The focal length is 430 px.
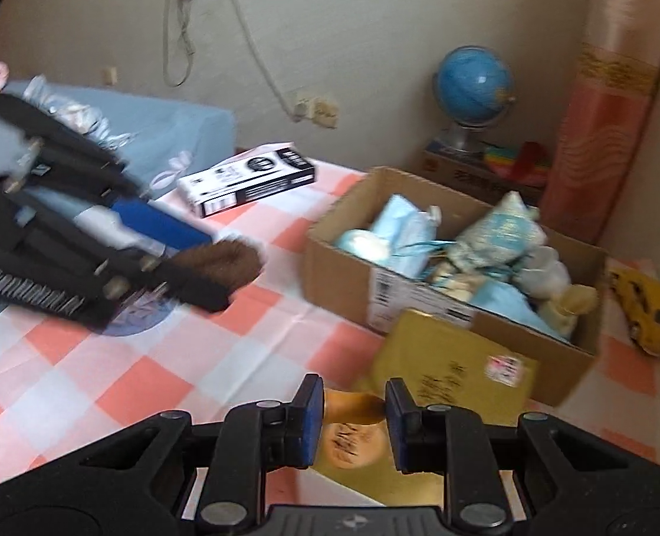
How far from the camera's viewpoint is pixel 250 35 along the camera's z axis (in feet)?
4.497

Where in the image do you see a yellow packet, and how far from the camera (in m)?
(447, 382), 0.231 m

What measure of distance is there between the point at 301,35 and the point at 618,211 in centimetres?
108.6

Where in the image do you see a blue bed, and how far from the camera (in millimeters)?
[181, 129], 862 millimeters

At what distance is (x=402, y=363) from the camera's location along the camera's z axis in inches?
9.49

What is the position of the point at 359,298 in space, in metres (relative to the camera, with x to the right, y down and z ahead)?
(0.022, 0.022, 0.326)

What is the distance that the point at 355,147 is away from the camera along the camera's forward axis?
1432 mm

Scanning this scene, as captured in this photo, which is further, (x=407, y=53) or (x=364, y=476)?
(x=407, y=53)

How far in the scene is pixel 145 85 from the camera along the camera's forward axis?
170.2 centimetres

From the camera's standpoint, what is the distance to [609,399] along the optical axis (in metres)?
0.291

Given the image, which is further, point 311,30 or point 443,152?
point 311,30

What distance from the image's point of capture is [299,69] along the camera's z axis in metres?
1.368

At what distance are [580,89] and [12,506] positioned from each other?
908 mm

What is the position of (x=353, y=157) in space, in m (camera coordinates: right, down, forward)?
(0.077, -0.375, 1.460)

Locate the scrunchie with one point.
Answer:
(229, 265)

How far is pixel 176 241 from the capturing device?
0.211 m

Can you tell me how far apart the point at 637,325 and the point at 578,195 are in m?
0.520

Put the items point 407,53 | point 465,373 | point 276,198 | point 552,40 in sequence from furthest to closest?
point 407,53 > point 552,40 > point 276,198 > point 465,373

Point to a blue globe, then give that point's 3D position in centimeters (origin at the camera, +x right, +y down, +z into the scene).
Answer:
(473, 85), at (34.1, -44.5, 95.9)

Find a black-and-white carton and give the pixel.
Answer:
[249, 182]

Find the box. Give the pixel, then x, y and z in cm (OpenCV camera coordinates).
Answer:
[347, 282], at (1.2, 1.1, 32.3)

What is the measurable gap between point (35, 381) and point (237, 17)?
56.77 inches

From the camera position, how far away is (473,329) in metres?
0.280
